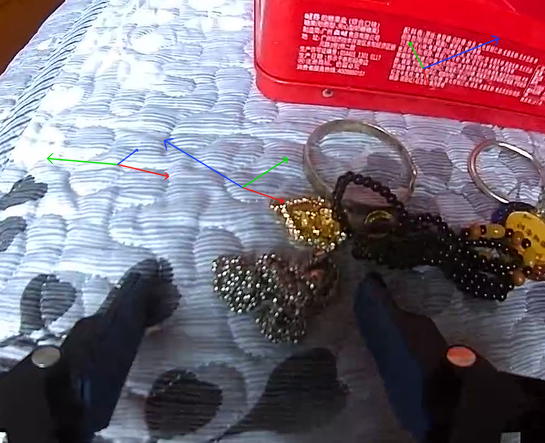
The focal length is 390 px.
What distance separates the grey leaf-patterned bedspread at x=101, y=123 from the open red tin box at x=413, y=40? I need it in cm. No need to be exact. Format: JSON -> {"value_cm": 15}
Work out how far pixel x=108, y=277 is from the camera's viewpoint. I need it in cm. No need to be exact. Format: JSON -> {"value_cm": 12}
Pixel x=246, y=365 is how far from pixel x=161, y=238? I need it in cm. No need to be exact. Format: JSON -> {"value_cm": 5}
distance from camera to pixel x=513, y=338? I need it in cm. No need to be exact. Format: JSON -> {"value_cm": 12}
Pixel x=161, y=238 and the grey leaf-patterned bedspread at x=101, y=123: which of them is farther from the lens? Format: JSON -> {"value": "grey leaf-patterned bedspread at x=101, y=123"}
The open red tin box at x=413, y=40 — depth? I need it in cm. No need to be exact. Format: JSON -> {"value_cm": 15}
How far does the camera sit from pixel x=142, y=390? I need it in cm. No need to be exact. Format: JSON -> {"value_cm": 10}
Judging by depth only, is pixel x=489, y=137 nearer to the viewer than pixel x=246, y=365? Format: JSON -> {"value": false}
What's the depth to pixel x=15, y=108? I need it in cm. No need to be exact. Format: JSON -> {"value_cm": 16}
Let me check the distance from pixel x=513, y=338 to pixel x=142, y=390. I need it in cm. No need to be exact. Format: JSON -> {"value_cm": 13}
